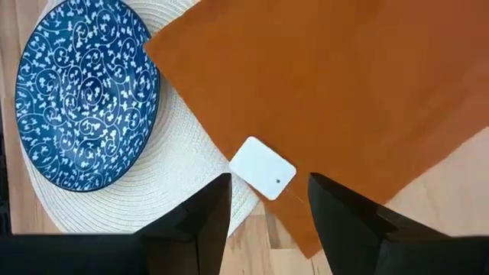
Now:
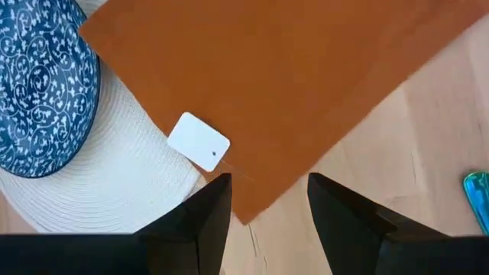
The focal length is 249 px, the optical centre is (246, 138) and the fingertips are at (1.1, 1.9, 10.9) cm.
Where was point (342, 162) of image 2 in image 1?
[422, 200]
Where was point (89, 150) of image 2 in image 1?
[138, 166]
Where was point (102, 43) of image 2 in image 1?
[165, 60]
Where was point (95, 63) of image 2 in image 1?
[155, 79]
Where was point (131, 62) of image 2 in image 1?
[194, 81]
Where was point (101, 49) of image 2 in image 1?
[164, 67]
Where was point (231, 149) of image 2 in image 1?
[296, 177]
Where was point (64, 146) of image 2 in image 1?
[112, 161]
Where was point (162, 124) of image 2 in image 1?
[224, 148]
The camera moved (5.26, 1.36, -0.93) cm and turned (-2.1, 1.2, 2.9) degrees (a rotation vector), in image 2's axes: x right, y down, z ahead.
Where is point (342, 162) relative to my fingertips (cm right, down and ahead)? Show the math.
Match in image 1: (422, 200)
Lens distortion: small
Without the rotation = (422, 200) rotated by (2.1, -1.2, -2.9) degrees = (416, 181)
Shift in x = 416 − 342 = 74 px
Pixels from centre = 416 − 246 = 170 px
Depth = (focal length × move right − pixels from centre × move ahead) ÷ shift = (249 × 5.26 − 170 × (-0.93)) ÷ 74 = (1309.74 − (-158.1)) ÷ 74 = 1467.84 ÷ 74 = 19.8 cm
Right of the camera = (x − centre x) × depth ÷ focal length = (342 − 246) × 19.8 ÷ 249 = 7.6 cm
Down from the camera = (y − centre y) × depth ÷ focal length = (162 − 138) × 19.8 ÷ 249 = 1.9 cm
From the fingertips = (right, down, depth) − fingertips = (7.6, 1.9, 19.8) − (1.1, 1.9, 10.9) = (6.5, 0.0, 8.9) cm
Would closing now pinch that exact spot? no
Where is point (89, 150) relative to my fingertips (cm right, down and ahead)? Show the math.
Match in image 1: (138, 166)
Lens distortion: small
Without the rotation = (138, 166) rotated by (2.1, -1.2, -2.9) degrees = (134, 163)
Shift in x = 134 − 89 = 45 px
Pixels from centre = 134 − 246 = -112 px
Depth = (focal length × move right − pixels from centre × move ahead) ÷ shift = (249 × 5.26 − (-112) × (-0.93)) ÷ 45 = (1309.74 − 104.16) ÷ 45 = 1205.58 ÷ 45 = 26.8 cm
Right of the camera = (x − centre x) × depth ÷ focal length = (89 − 246) × 26.8 ÷ 249 = -16.9 cm
Down from the camera = (y − centre y) × depth ÷ focal length = (150 − 138) × 26.8 ÷ 249 = 1.3 cm
From the fingertips = (right, down, depth) − fingertips = (-16.9, 1.3, 26.8) − (1.1, 1.9, 10.9) = (-18.0, -0.6, 15.9) cm
Would closing now pinch that exact spot? no
